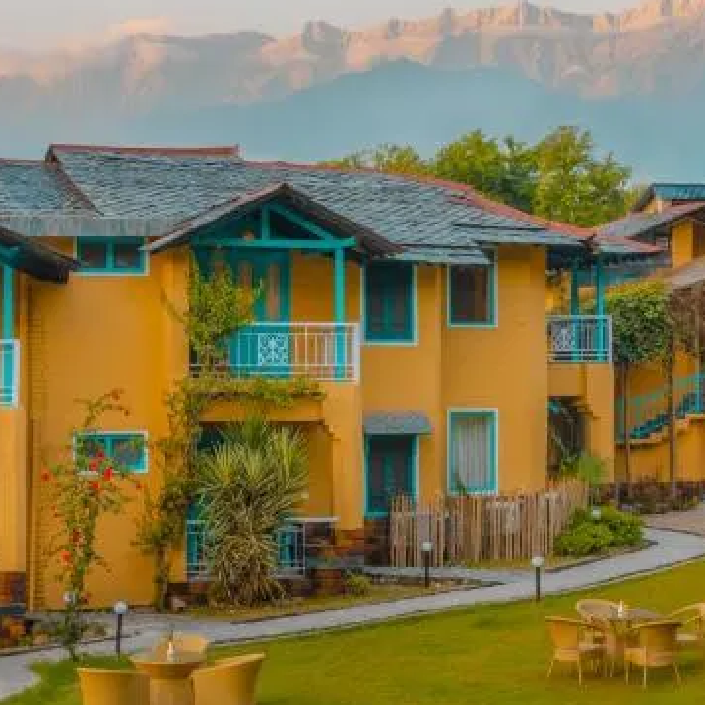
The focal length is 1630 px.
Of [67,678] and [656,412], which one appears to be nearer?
[67,678]

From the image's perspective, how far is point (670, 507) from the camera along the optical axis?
3382 cm

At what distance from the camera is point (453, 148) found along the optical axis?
6489 centimetres

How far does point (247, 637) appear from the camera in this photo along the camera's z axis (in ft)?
69.8

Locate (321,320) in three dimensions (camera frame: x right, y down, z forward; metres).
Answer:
(-0.50, -0.54, 26.88)

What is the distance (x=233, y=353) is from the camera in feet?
81.9

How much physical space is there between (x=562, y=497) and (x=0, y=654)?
35.0 feet

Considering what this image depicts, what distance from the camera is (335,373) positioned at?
2513 centimetres

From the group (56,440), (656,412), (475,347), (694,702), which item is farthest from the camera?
(656,412)

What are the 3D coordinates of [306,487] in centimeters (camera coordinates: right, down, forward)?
(-69, 203, 2452)

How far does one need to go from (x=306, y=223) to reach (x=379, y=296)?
329 cm

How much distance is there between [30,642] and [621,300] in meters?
18.0

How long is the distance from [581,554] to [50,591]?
8.77m

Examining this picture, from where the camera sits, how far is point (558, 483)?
1159 inches

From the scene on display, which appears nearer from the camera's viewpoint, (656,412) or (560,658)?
(560,658)

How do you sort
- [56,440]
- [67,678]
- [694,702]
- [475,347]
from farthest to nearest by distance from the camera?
[475,347] > [56,440] > [67,678] > [694,702]

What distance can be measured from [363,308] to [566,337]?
6.42 meters

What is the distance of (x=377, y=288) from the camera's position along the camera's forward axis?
91.7 ft

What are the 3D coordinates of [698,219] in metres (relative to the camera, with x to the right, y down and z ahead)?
(8.91, -3.43, 41.54)

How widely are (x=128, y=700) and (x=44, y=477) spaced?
23.6ft

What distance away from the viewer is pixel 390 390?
27.9 meters

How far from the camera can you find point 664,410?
1468 inches

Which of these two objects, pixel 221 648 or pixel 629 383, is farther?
pixel 629 383
